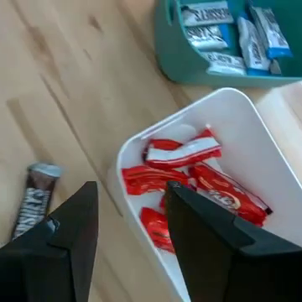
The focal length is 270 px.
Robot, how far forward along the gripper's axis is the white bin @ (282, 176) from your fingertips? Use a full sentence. Along the gripper's pointing direction, the white bin @ (282, 176) lies ahead of the fingertips by 12.3 centimeters.
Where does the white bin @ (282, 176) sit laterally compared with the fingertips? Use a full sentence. With respect to the gripper tips, the lateral displacement of the white bin @ (282, 176) is 14.1 centimeters right.
